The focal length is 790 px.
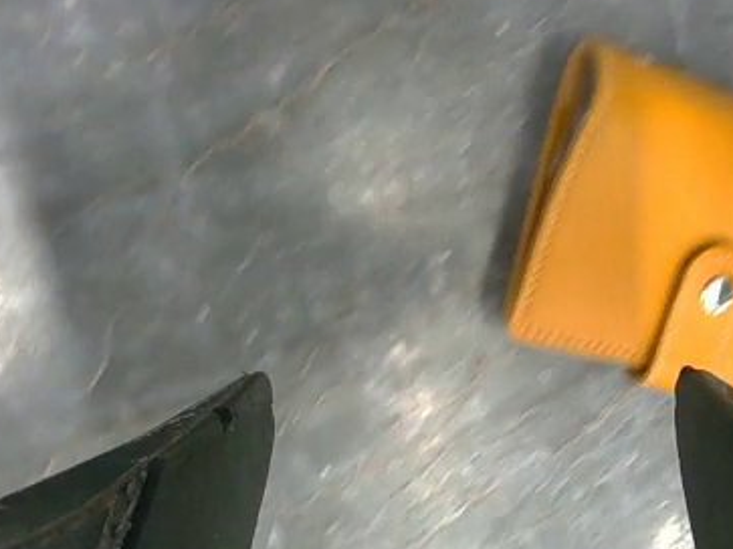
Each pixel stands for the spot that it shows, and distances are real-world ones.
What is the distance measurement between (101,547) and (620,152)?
0.142 meters

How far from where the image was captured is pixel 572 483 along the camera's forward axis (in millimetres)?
220

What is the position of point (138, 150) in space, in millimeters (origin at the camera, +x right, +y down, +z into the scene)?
(-47, -26, 175)

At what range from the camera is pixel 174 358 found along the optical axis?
0.185 metres

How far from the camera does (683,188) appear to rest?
0.188 m

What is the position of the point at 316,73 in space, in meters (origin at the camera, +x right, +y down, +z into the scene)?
(-0.011, -0.045, 0.181)

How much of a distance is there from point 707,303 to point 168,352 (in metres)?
0.133

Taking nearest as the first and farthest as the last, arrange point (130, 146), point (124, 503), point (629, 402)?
point (124, 503)
point (130, 146)
point (629, 402)

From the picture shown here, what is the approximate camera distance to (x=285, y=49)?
17.8cm

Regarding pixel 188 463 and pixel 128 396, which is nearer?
pixel 188 463

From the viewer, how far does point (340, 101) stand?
0.183 metres

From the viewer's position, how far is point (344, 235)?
0.621ft

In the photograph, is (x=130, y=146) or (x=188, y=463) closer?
(x=188, y=463)

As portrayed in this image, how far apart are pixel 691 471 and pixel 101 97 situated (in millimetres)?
137

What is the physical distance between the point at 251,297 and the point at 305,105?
0.045 meters

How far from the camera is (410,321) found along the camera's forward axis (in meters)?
0.198

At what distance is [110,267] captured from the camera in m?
0.178

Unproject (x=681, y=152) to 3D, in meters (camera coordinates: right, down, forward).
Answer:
(0.077, -0.030, 0.185)

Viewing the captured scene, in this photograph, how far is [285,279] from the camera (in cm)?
18.8

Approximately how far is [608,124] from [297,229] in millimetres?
76

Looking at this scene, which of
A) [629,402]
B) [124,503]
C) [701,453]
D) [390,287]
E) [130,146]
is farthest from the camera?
[629,402]
